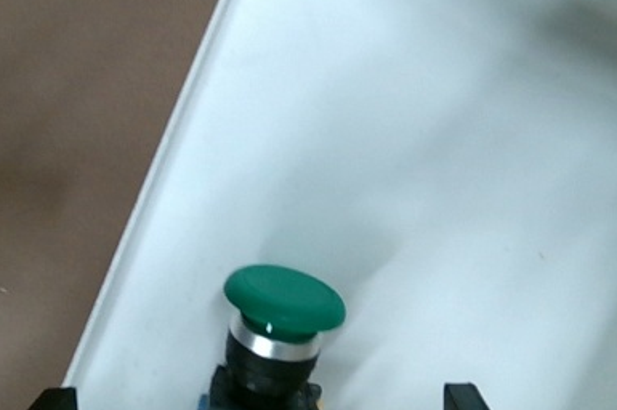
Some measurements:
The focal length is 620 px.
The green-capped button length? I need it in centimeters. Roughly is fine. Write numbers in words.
four centimetres
